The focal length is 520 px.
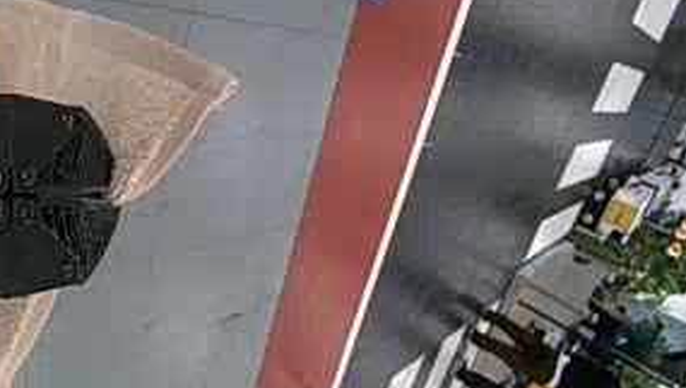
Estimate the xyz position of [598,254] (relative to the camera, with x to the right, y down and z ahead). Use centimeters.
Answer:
(377.4, 89.8, 812.5)

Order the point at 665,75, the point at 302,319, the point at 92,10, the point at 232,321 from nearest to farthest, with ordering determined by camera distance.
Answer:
1. the point at 92,10
2. the point at 232,321
3. the point at 302,319
4. the point at 665,75

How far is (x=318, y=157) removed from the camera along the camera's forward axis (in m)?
2.283

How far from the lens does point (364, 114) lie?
2426 mm

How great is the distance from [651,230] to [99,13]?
29.921 ft

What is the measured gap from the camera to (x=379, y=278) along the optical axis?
336.0 cm

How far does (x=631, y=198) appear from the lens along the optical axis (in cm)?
797.7

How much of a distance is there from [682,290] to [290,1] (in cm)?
848.6

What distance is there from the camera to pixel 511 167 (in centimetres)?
452.6

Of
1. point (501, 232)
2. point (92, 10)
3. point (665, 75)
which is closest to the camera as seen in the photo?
point (92, 10)

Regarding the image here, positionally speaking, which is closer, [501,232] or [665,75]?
[501,232]

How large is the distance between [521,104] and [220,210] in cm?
289.5

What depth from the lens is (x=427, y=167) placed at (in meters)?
3.215

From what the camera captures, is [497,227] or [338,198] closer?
[338,198]

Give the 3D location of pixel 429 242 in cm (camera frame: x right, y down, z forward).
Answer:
(60.3, 34.2, 378.0)

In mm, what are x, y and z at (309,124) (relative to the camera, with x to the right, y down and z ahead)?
(-143, -286, 2135)

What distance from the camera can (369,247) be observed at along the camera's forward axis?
3.060 metres

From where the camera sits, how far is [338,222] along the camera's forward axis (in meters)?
2.658

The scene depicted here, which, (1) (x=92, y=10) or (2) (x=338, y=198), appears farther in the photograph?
(2) (x=338, y=198)

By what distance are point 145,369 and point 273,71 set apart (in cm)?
124.1

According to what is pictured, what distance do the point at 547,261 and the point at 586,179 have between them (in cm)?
122.8

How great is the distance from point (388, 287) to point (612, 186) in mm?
6290

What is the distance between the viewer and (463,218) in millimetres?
4143
